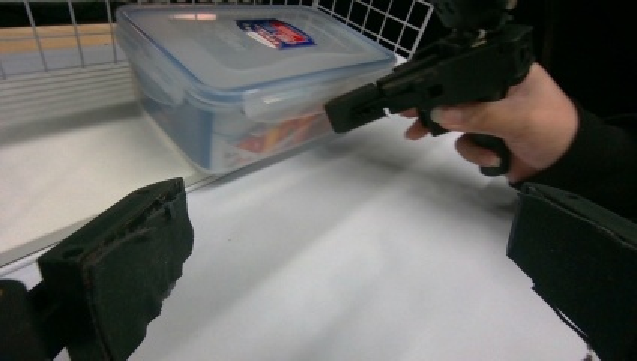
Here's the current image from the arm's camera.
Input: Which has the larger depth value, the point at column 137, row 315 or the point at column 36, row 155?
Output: point at column 36, row 155
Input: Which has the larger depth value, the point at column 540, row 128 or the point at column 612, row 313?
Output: point at column 540, row 128
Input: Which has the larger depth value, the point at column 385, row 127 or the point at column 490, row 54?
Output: point at column 385, row 127
